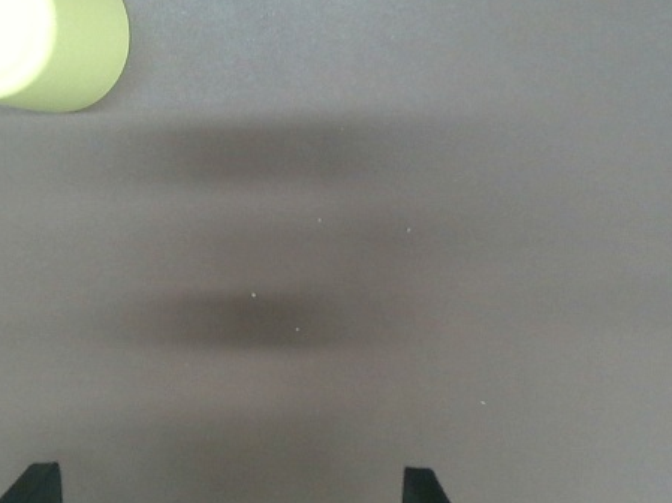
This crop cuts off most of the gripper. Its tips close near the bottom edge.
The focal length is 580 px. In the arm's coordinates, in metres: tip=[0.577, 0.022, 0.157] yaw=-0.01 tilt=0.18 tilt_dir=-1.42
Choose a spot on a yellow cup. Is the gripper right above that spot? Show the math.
Yellow cup: pixel (3, 17)
Going straight down, the gripper lands at: (243, 291)
Error right in the image ≈ -0.076 m
Error up in the image ≈ 0.130 m
Image right, in the arm's axes = (cos(yaw), sin(yaw)) = (cos(-0.01), sin(-0.01)) = (1.000, -0.010)
Image up, in the arm's axes = (-sin(yaw), cos(yaw)) = (0.010, 1.000)
Move = error right · image right + error up · image up = -0.076 · (1.000, -0.010) + 0.130 · (0.010, 1.000) = (-0.075, 0.131) m
Goal = tip + move = (0.577, 0.022) + (-0.075, 0.131) = (0.502, 0.153) m
Distance to move = √((-0.075)² + 0.131²) = 0.151 m
Lined up (within 0.02 m)? 0.151 ≥ 0.02, so no
